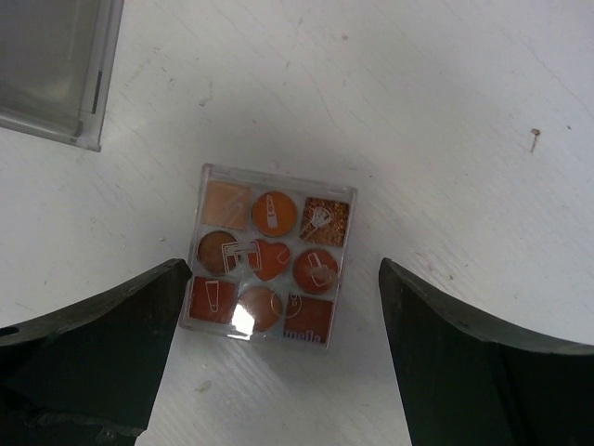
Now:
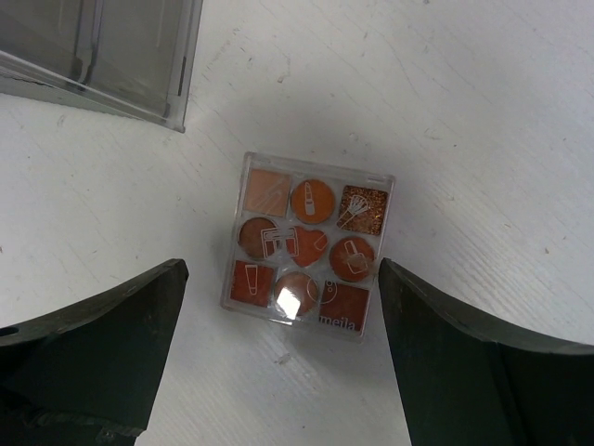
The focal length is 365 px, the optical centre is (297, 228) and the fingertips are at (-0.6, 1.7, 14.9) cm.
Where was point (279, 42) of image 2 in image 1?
[202, 65]
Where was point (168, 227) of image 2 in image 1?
[82, 250]
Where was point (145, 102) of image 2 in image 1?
[53, 119]
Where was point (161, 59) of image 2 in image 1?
[71, 74]
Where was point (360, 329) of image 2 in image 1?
[325, 341]
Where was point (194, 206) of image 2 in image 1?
[110, 229]
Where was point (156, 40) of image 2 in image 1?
[68, 51]
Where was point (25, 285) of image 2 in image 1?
out of view
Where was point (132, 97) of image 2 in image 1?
[37, 114]
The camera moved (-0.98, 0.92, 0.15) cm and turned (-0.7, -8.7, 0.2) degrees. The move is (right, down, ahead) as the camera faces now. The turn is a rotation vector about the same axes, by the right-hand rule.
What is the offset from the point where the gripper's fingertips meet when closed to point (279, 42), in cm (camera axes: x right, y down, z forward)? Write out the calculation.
Match in image 1: (202, 65)
Lens distortion: small
Corrected for the turn = (202, 65) rotated by (0.7, 8.7, -0.2) degrees = (258, 64)
Disparity in y = 64 − 42 = 22 px
Pixels from centre = 64 − 228 = -164 px
Depth = (focal length × move down − pixels from centre × move ahead) ÷ disparity = (365 × 0.92 − (-164) × 0.15) ÷ 22 = (335.8 − (-24.6)) ÷ 22 = 360.4 ÷ 22 = 16.4 cm
Right of the camera = (x − centre x) × depth ÷ focal length = (279 − 297) × 16.4 ÷ 365 = -0.8 cm
Down from the camera = (y − centre y) × depth ÷ focal length = (42 − 228) × 16.4 ÷ 365 = -8.4 cm
Offset = (right, down, depth) − fingertips = (-0.8, -8.4, 16.4) − (-0.6, 1.7, 14.9) = (-0.2, -10.1, 1.5) cm
Between the fingers? no
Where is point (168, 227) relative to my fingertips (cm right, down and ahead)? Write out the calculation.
Match in image 1: (82, 250)
Lens distortion: small
Corrected for the turn = (82, 250) rotated by (0.7, 8.7, -0.2) degrees = (151, 245)
Disparity in y = 245 − 227 = 18 px
Pixels from centre = 245 − 228 = 17 px
Depth = (focal length × move down − pixels from centre × move ahead) ÷ disparity = (365 × 0.92 − 17 × 0.15) ÷ 18 = (335.8 − 2.55) ÷ 18 = 333.25 ÷ 18 = 18.5 cm
Right of the camera = (x − centre x) × depth ÷ focal length = (168 − 297) × 18.5 ÷ 365 = -6.5 cm
Down from the camera = (y − centre y) × depth ÷ focal length = (227 − 228) × 18.5 ÷ 365 = -0.1 cm
Offset = (right, down, depth) − fingertips = (-6.5, -0.1, 18.5) − (-0.6, 1.7, 14.9) = (-5.9, -1.8, 3.6) cm
Between the fingers? no
